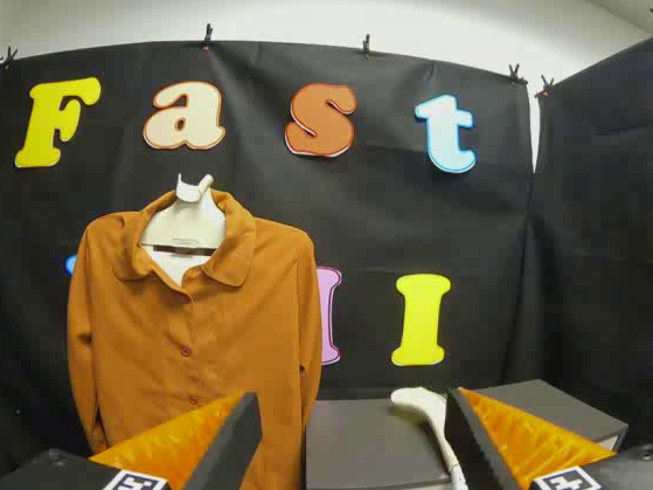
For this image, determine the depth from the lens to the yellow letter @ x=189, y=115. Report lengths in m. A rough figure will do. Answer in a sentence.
Its depth is about 0.97m.
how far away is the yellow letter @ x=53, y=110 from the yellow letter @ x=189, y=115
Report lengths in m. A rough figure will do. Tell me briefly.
roughly 0.49m
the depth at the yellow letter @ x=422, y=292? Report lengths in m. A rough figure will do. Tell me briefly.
About 1.09m.
